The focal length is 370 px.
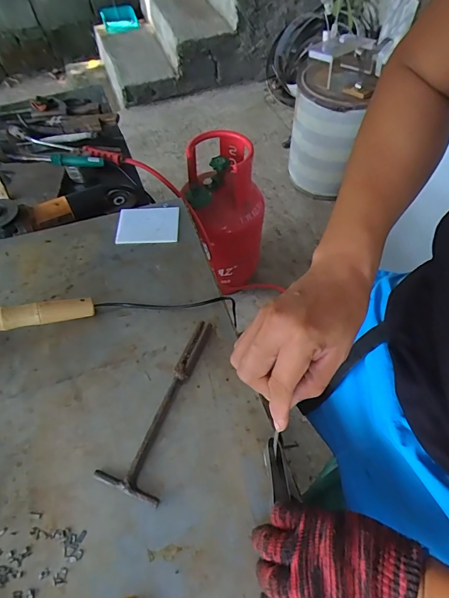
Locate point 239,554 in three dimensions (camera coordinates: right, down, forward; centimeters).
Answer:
(1.5, 25.5, 37.1)

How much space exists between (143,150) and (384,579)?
6.913 ft

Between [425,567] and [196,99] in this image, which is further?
[196,99]

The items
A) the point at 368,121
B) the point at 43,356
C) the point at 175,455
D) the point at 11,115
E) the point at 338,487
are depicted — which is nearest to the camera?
the point at 368,121

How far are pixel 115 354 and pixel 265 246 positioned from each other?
1227 mm

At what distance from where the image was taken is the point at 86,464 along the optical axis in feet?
1.374

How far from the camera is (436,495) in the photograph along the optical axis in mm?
357

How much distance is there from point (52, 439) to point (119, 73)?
2465 millimetres

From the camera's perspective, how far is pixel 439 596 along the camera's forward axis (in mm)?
285

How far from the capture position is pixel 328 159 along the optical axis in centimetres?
157.8

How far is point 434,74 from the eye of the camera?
32.2cm

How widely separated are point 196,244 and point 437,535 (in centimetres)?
47.8

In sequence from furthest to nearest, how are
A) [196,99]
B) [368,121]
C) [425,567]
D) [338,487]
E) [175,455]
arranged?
1. [196,99]
2. [338,487]
3. [175,455]
4. [368,121]
5. [425,567]

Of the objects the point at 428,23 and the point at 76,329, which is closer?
the point at 428,23

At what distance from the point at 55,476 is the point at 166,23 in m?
2.683

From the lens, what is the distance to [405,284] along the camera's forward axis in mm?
443

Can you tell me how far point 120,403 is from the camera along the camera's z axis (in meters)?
0.460

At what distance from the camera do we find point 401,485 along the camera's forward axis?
0.395m

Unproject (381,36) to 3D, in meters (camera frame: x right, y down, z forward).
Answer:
(0.922, -1.547, 2.192)

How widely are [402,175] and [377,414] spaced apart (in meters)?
0.252

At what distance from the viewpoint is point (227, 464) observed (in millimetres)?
415

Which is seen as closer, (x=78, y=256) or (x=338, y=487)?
(x=78, y=256)

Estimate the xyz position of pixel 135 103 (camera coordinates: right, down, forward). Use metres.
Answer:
(-0.542, -1.191, 2.273)
